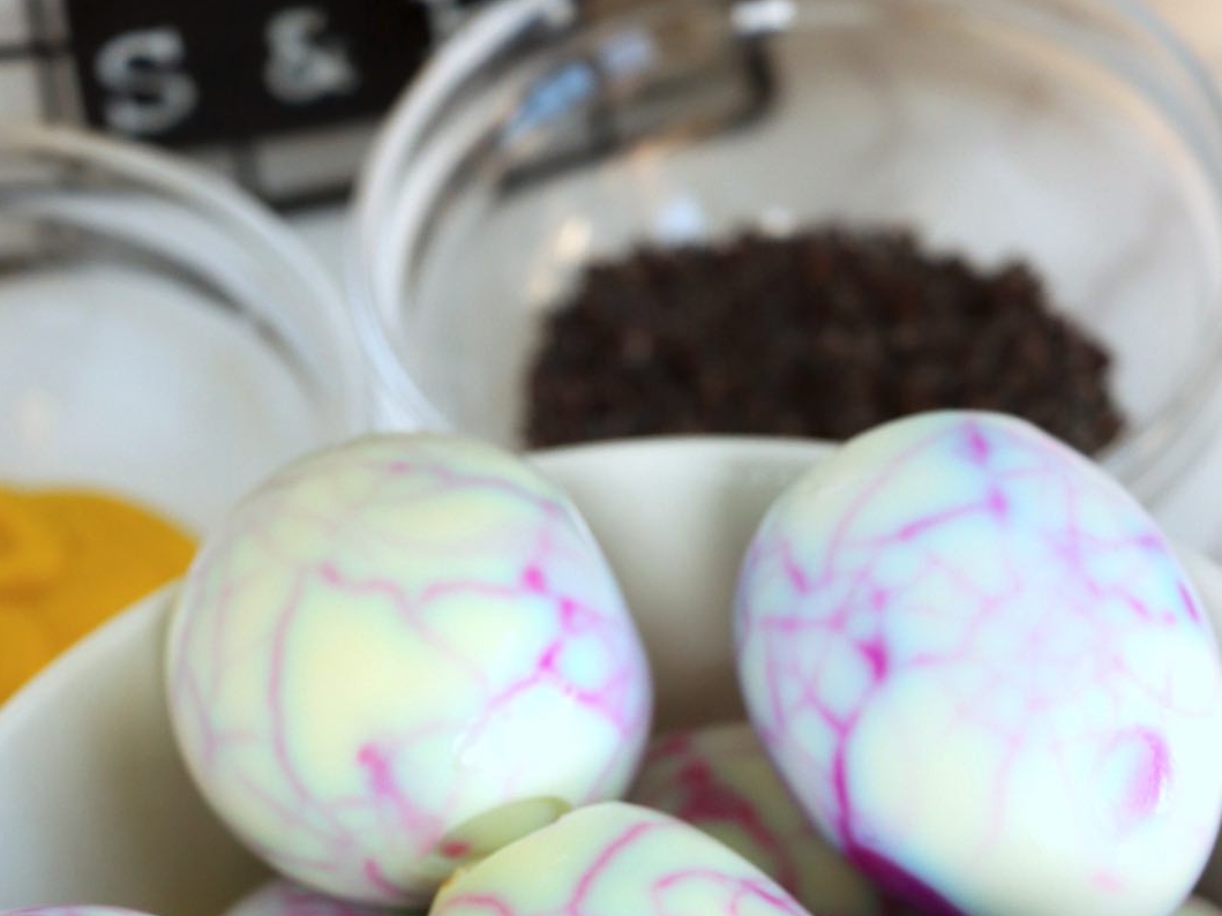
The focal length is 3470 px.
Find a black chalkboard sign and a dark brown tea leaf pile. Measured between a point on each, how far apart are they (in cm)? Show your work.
Black chalkboard sign: pixel (292, 15), depth: about 49.9 cm
Dark brown tea leaf pile: pixel (808, 344), depth: about 48.2 cm
Offset across the image: about 8.8 cm
Depth offset = 49.9 - 48.2 = 1.7 cm
Total distance = sqrt(offset across the image^2 + depth offset^2) = sqrt(8.8^2 + 1.7^2) = 9.0 cm
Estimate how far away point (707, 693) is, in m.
0.37
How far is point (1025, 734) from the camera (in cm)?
32.8
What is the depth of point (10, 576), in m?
0.45
